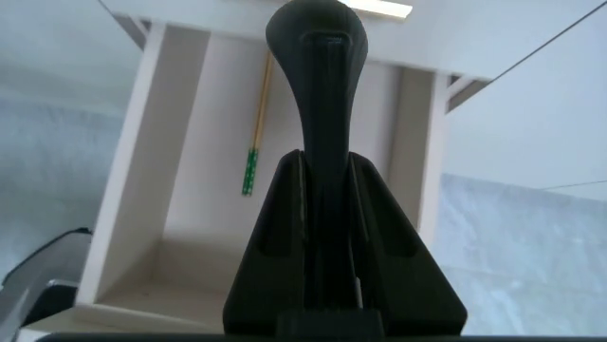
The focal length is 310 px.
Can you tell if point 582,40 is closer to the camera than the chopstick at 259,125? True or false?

True.

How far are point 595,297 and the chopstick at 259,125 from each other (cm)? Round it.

~109 cm

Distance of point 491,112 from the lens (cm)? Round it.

The depth is 43 cm.

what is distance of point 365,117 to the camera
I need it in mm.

The camera is 509 mm from point 365,117.

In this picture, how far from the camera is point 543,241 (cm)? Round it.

Depth: 87 cm.

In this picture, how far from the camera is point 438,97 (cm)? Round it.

Roughly 39 cm from the viewpoint.

